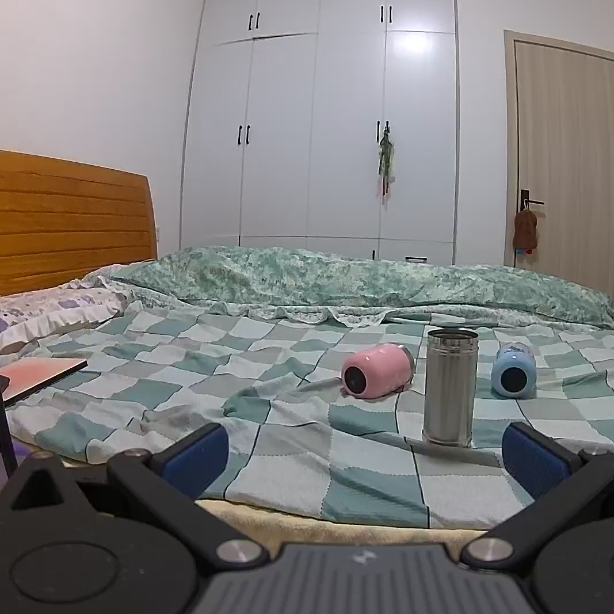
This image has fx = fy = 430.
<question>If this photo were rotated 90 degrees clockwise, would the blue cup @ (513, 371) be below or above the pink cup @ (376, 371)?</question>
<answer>below</answer>
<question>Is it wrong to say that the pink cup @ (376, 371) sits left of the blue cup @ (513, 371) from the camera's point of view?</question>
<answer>no</answer>
